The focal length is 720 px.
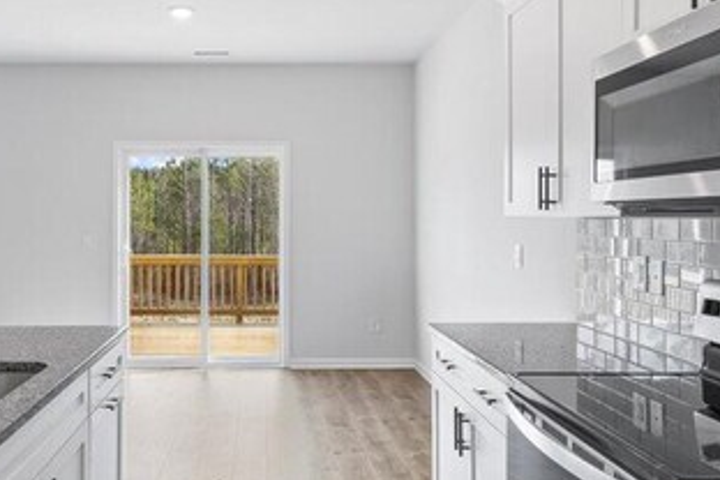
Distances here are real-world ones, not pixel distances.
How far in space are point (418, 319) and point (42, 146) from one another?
11.3 ft

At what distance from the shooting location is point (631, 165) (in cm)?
191

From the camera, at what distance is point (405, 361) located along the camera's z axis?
617 centimetres

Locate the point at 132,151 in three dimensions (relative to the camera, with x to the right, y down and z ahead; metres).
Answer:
(-1.91, -0.74, 5.79)

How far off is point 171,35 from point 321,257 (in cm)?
219

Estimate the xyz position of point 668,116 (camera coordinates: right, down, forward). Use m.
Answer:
(0.69, -0.28, 1.74)

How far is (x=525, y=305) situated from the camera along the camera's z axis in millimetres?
3695

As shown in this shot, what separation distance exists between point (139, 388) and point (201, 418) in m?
0.95

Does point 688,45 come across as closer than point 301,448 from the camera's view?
Yes

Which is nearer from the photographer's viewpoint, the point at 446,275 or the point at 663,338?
the point at 663,338

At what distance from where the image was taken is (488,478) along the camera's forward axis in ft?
7.31

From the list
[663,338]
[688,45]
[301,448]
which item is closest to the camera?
[688,45]

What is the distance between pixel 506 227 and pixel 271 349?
2851mm

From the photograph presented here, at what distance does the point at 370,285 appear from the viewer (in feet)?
20.1

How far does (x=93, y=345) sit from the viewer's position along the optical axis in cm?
225

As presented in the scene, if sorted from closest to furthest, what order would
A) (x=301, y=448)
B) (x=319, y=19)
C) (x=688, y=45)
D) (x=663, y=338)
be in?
(x=688, y=45) < (x=663, y=338) < (x=301, y=448) < (x=319, y=19)

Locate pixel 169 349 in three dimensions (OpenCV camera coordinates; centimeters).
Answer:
(-164, 94, 601)

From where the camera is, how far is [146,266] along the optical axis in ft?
19.5

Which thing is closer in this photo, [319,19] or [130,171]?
[319,19]

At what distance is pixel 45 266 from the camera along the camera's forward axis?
5.67m

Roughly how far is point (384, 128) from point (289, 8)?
1.90 meters

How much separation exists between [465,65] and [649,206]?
2968 mm

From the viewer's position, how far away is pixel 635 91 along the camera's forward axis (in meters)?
1.86
